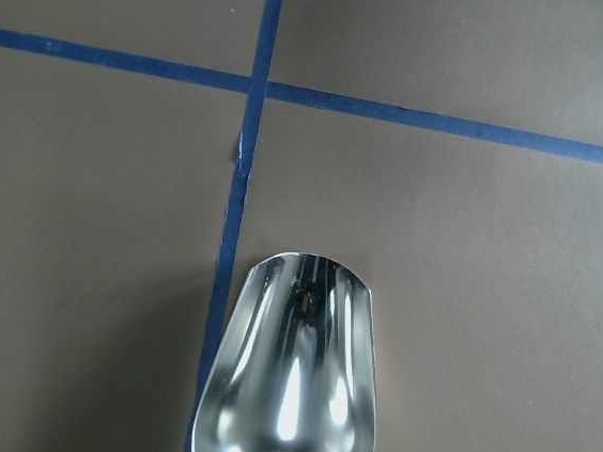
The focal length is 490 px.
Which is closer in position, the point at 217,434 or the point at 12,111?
the point at 217,434

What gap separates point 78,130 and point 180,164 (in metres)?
0.06

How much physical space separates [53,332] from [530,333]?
0.29 m

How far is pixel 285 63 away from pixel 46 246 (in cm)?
17.7

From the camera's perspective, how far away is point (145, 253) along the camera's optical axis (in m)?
0.29

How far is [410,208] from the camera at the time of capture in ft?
0.98

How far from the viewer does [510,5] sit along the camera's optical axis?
298 mm

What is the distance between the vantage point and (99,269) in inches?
11.56

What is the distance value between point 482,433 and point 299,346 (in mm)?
133

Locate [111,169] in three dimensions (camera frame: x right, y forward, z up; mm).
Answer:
(-111, 293, 33)

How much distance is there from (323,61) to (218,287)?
0.15 metres

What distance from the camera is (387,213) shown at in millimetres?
297

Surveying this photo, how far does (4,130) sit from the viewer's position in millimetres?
291

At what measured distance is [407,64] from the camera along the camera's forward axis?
0.30 meters

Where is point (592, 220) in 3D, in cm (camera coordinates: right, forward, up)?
(18.1, 30.1, 0.3)

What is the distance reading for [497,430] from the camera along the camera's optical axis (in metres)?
0.30

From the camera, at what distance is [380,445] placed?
300 millimetres

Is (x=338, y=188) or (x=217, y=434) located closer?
(x=217, y=434)

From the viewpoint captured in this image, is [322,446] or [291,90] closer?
[322,446]

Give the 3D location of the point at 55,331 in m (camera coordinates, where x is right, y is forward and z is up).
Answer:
(-0.145, 0.294, -0.062)

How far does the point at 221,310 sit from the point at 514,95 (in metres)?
0.22
